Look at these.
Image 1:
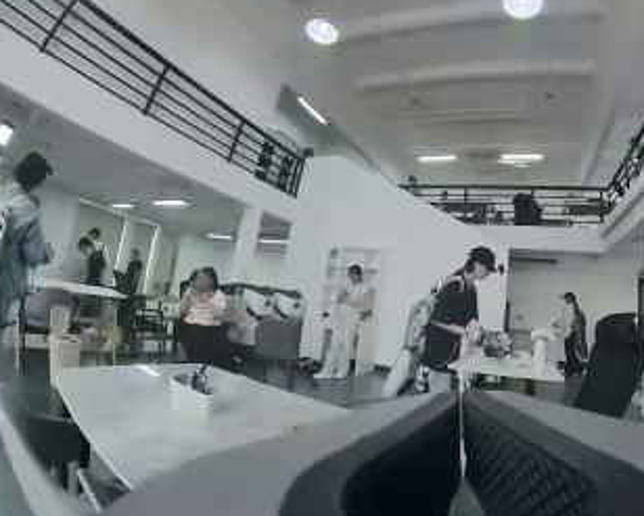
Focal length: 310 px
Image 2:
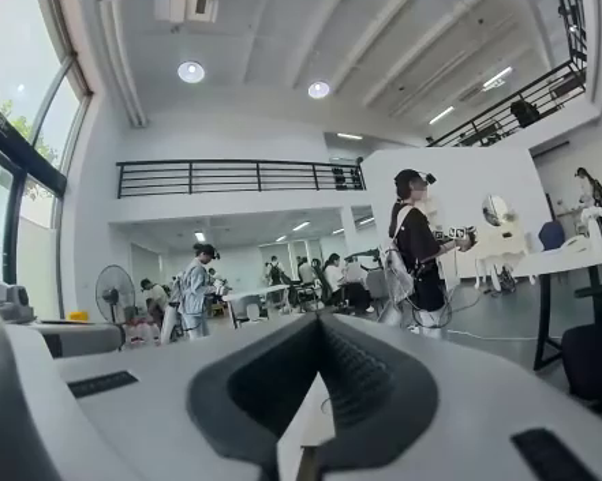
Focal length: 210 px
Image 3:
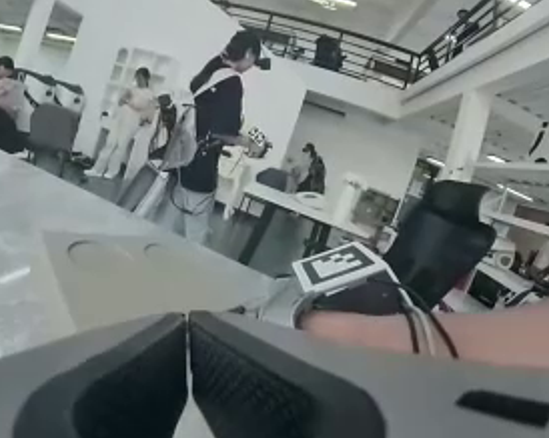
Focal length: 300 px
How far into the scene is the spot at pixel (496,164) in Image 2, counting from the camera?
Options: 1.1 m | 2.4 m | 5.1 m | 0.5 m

2.4 m

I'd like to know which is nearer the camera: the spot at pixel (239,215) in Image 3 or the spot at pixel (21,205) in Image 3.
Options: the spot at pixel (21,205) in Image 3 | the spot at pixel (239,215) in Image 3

the spot at pixel (21,205) in Image 3

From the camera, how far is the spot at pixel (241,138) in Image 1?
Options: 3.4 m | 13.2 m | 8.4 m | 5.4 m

5.4 m

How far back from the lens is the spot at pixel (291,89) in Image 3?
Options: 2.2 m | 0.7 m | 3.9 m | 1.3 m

3.9 m

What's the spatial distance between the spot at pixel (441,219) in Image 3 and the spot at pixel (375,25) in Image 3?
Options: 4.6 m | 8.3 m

8.3 m

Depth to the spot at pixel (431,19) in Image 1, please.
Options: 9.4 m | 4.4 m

4.4 m

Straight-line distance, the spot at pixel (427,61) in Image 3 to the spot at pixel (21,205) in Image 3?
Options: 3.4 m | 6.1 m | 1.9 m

6.1 m

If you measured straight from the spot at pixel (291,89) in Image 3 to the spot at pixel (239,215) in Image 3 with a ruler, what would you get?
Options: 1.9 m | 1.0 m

1.9 m

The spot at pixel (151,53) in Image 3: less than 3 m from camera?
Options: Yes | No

No

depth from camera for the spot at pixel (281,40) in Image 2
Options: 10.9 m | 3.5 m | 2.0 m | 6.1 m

3.5 m

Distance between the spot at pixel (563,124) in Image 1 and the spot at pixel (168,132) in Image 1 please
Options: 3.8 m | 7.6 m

7.6 m

